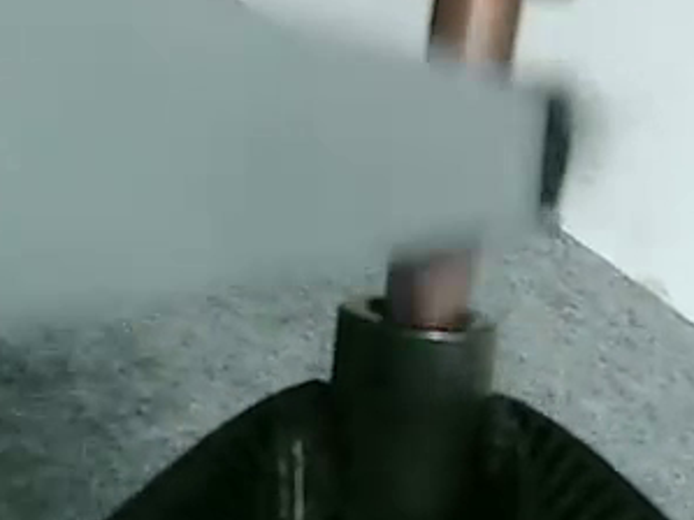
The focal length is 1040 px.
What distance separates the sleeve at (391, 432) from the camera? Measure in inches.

about 4.8 in

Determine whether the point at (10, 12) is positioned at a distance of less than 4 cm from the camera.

no

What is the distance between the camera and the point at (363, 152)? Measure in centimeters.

about 9.4 cm

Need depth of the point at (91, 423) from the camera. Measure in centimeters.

about 30.6 cm

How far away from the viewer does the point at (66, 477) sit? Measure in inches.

about 11.3 in

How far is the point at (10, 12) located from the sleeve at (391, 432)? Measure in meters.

about 0.069 m

